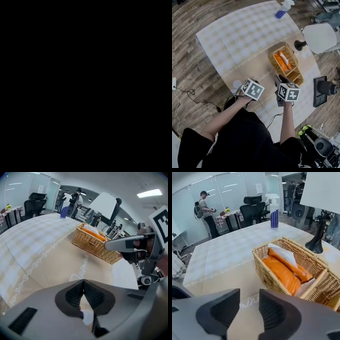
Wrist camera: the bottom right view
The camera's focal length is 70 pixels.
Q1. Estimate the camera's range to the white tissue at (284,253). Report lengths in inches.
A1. about 6.7 inches

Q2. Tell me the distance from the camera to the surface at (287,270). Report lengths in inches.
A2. about 5.9 inches

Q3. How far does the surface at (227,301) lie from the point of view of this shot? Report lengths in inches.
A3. about 2.7 inches

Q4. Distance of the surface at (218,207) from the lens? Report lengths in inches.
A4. about 85.9 inches

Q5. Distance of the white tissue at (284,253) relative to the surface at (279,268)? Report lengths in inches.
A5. about 1.5 inches

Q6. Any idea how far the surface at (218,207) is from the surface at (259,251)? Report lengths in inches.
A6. about 118.0 inches

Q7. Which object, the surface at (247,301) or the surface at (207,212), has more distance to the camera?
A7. the surface at (207,212)

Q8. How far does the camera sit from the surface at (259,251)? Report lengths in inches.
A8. about 8.5 inches

